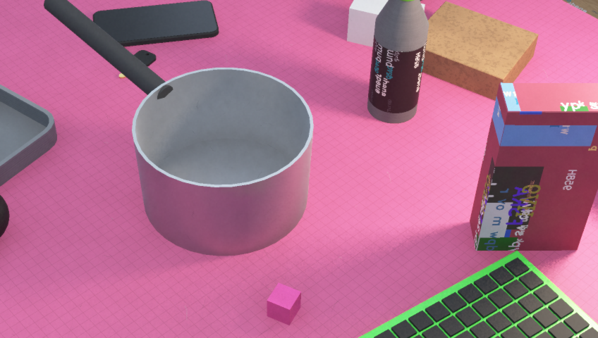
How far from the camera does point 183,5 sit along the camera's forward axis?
3.946ft

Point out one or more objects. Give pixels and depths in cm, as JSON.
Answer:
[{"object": "box", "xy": [537, 168], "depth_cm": 85.9}, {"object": "phone", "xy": [159, 22], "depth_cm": 117.5}]

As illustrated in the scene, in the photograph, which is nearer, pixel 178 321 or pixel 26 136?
pixel 178 321

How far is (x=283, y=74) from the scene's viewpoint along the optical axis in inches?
44.20

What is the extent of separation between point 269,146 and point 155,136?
0.406ft

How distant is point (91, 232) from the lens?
939 millimetres

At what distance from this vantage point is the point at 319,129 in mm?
1056

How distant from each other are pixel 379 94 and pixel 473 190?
14.6cm

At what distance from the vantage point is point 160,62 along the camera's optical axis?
44.61 inches

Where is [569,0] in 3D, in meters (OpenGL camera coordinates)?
(0.798, 0.498, -2.873)

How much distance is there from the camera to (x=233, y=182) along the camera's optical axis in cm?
98.8

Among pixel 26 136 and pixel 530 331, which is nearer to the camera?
pixel 530 331

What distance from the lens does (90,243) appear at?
93.0cm

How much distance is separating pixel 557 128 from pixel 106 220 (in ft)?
1.426

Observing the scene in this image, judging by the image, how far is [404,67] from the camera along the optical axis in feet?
3.318

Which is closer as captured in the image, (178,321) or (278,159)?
(178,321)

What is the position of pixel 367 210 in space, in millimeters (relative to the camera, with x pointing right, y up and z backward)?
(68, -41, -970)

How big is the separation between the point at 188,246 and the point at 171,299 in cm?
6.0
